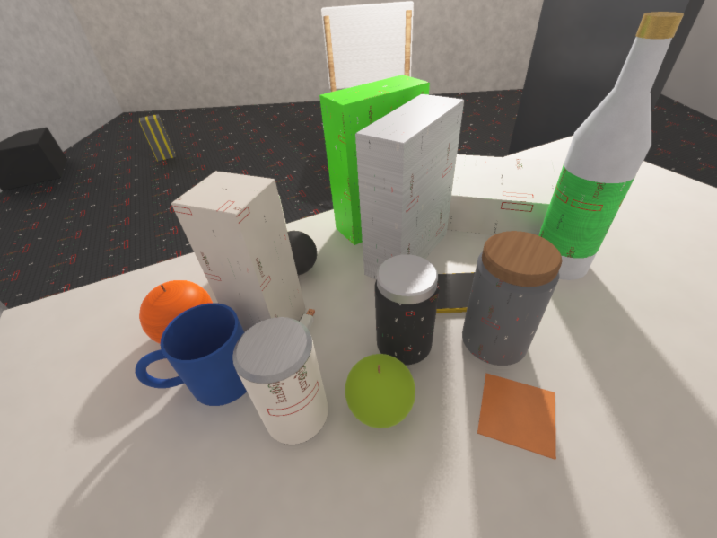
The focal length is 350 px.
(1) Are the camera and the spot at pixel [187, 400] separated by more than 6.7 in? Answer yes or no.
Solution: yes
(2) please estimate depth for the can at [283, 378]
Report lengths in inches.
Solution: ~10.7 in
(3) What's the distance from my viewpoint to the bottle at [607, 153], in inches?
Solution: ~14.9 in
